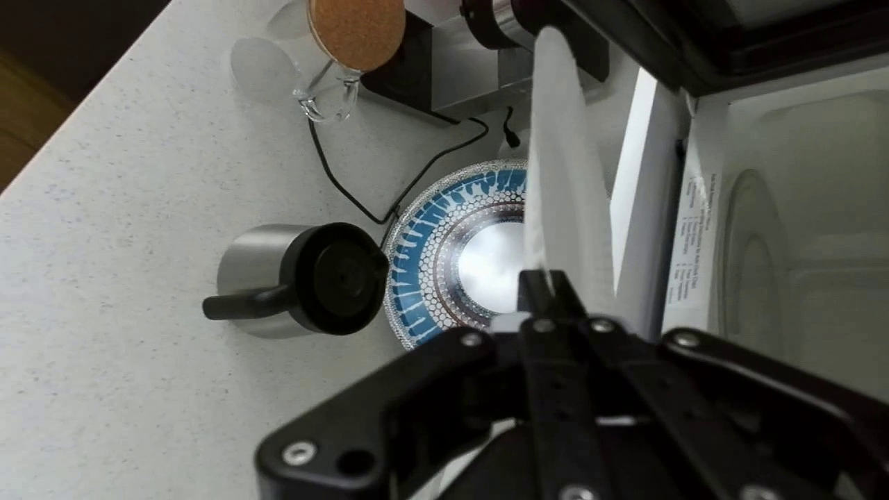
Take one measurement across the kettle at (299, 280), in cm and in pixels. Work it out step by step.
Physical size ≈ 21.5 cm
Edge pixels: (217, 282), (385, 278)
Apparent size = √((385 - 217)² + (282 - 278)²) = 168 px
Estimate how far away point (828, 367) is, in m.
0.568
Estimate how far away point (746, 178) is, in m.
0.436
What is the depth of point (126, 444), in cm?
57.0
